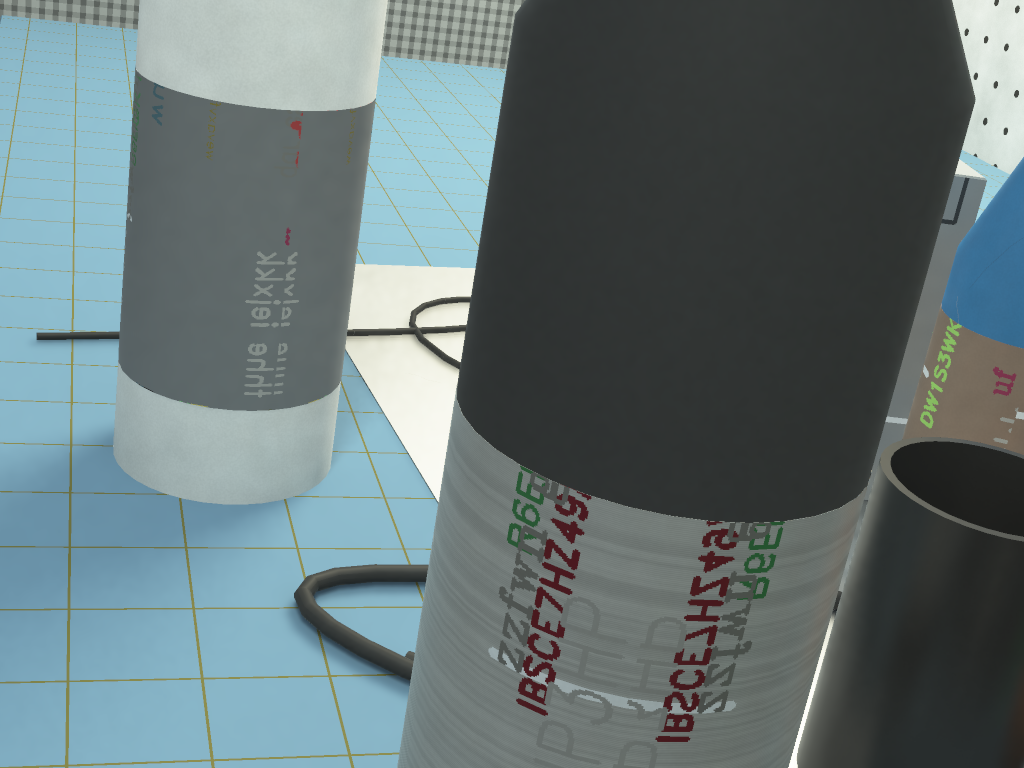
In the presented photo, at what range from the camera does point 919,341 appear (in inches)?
24.74

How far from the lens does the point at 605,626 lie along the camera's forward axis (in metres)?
0.28

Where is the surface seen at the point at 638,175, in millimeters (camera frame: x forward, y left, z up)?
(250, -21, 35)

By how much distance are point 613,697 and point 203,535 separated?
0.29m

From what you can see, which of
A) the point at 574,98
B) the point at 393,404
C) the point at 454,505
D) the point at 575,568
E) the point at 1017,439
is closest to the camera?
the point at 574,98

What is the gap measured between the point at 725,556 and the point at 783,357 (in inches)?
1.59

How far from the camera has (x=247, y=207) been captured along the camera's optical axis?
0.52m

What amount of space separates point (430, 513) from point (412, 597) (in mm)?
65

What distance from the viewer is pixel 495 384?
0.28 m

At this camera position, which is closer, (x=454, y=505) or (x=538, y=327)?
(x=538, y=327)

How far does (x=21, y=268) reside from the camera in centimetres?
75.9

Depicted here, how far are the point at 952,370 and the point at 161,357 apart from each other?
11.48 inches

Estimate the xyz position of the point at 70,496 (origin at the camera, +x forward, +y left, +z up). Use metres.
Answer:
(0.552, 0.166, -0.042)

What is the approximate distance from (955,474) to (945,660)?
0.07m

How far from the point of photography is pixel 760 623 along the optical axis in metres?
0.28

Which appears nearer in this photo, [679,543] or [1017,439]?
[679,543]

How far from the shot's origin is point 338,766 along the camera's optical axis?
0.43 meters

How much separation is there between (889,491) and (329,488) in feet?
0.82

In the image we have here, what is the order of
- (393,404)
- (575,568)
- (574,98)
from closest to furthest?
1. (574,98)
2. (575,568)
3. (393,404)

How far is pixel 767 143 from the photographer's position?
24.3 cm

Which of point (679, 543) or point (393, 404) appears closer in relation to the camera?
point (679, 543)

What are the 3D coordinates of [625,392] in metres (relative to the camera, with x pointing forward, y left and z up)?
(0.263, -0.020, -0.002)

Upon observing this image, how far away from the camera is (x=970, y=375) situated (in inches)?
21.00
